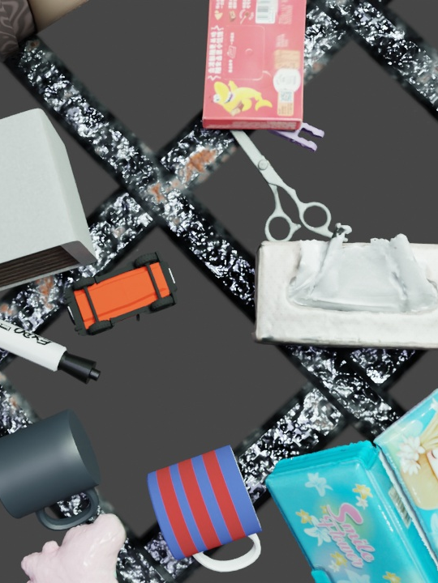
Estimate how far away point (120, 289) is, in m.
0.647
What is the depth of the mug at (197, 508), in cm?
63.7
